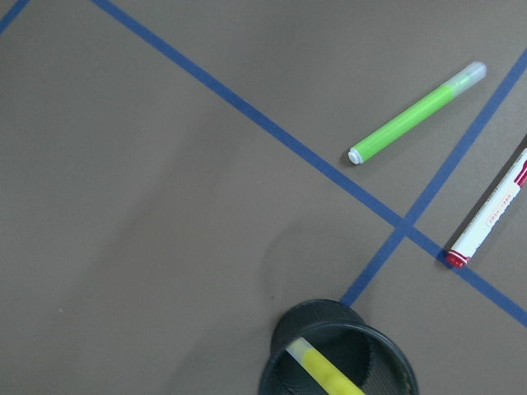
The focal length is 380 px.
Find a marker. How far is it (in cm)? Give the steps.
Location: (474, 72)
Endpoints: (350, 160), (484, 66)
Span in pixels = sqrt((484 - 350)^2 + (160 - 66)^2) = 164 px
Physical span ≈ 13.7 cm
Distance = focal length * physical span / span in pixels = 380 * 13.7 / 164 = 31.7 cm
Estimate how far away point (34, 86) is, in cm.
34.8
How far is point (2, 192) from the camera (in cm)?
34.0
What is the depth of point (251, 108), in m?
0.334
